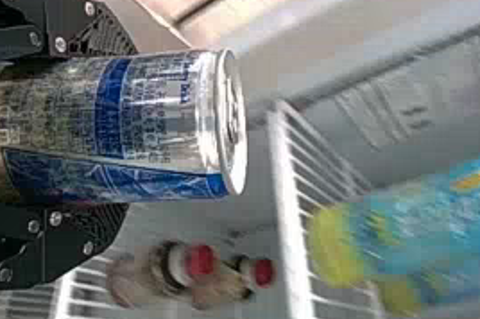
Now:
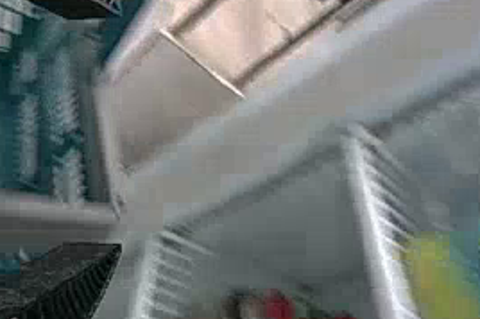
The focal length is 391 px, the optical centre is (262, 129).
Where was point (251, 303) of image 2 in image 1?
[177, 254]
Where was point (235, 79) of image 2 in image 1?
[174, 20]
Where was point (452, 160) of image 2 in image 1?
[365, 131]
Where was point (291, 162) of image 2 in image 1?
hidden
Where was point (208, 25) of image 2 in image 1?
out of view
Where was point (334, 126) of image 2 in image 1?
[260, 99]
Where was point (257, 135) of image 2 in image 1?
hidden
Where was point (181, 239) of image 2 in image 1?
hidden
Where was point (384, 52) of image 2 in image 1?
[308, 38]
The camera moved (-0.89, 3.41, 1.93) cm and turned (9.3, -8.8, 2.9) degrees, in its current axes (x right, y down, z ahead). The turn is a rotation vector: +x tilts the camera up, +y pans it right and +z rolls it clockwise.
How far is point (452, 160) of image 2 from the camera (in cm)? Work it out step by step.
Match in image 1: (365, 131)
Lens distortion: small
Without the rotation = (365, 131) rotated by (-9.3, 8.8, -2.9) degrees = (436, 190)
Parallax in y = 190 - 160 = 30 px
Pixels from centre = 190 - 129 = 61 px
Depth = (focal length × move down - pixels from centre × move ahead) / parallax = (391 × 3.41 - 61 × 1.93) / 30 = (1333.31 - 117.73) / 30 = 1215.58 / 30 = 40.5 cm
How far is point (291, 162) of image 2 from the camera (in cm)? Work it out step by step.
Match in image 1: hidden, so can't triangulate
Depth ≈ 39.7 cm
